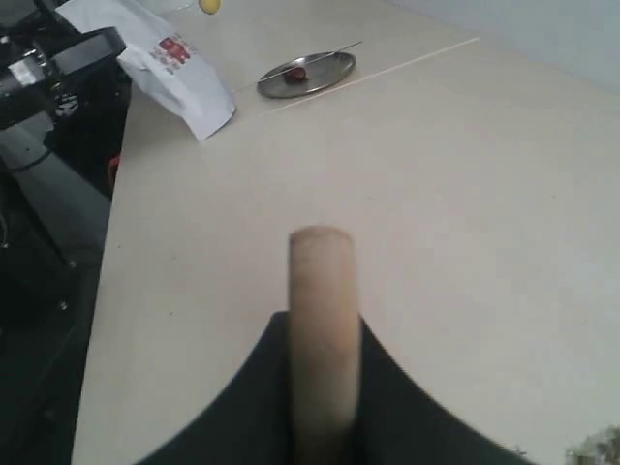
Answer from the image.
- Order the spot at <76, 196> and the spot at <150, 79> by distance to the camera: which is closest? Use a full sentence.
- The nearer to the camera, of the spot at <76, 196> and the spot at <150, 79>, is the spot at <150, 79>.
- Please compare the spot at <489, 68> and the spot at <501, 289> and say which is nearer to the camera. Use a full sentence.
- Comparing how far the spot at <489, 68> and the spot at <501, 289> are from the camera, the nearer is the spot at <501, 289>.
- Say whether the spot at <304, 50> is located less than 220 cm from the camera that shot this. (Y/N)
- Y.
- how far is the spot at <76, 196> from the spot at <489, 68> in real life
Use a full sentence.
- The distance from the spot at <489, 68> to the spot at <76, 196> is 118.7 cm.
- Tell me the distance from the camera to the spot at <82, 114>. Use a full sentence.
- From the viewpoint of this photo, the spot at <82, 114> is 120.7 cm away.
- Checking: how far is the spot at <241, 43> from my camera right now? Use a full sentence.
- Along the camera's viewing axis, the spot at <241, 43> is 130.4 cm out.
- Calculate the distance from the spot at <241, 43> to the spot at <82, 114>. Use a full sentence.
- Between the spot at <241, 43> and the spot at <82, 114>, the distance is 45.1 cm.
